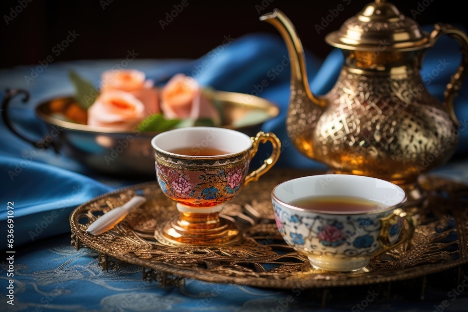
What gripper opening do I need for the floral painted teacup near x=336, y=225? Answer in centimeters. -> Just about 7.8 cm.
From the camera's point of view, is the floral painted teacup near x=336, y=225 or the teacup pedestal base near x=198, y=228 farther away? -> The teacup pedestal base is the farther one.
how long is the teacup pedestal base near x=198, y=228
Answer in centimeters. -> It measures roughly 5.6 cm.
What's the end-to-end length of the pink rose near x=186, y=100? Answer in centimeters. -> Best guess, 5.7 cm.
